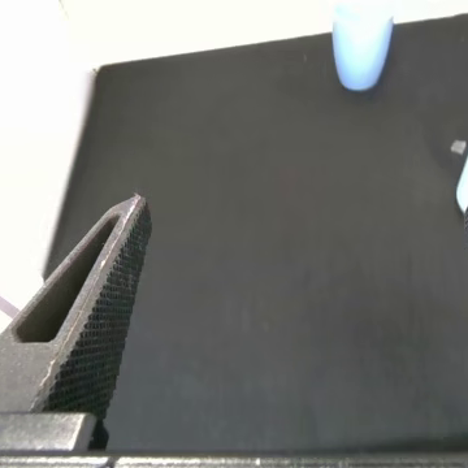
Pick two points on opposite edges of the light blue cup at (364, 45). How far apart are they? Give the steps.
Actual size ≈ 6.9 cm
Edge pixels: (333, 45), (389, 45)
Size in the image = 389 - 333 = 56 px
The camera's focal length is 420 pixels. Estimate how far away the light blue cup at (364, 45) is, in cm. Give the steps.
Distance = focal length · actual size / size in the image = 420 · 6.9 / 56 = 51.8 cm
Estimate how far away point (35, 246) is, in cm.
46.1
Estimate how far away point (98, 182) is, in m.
0.53
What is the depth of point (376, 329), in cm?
36.7
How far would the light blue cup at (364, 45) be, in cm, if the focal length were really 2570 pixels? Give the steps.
Distance = focal length · actual size / size in the image = 2570 · 6.9 / 56 = 316.7 cm
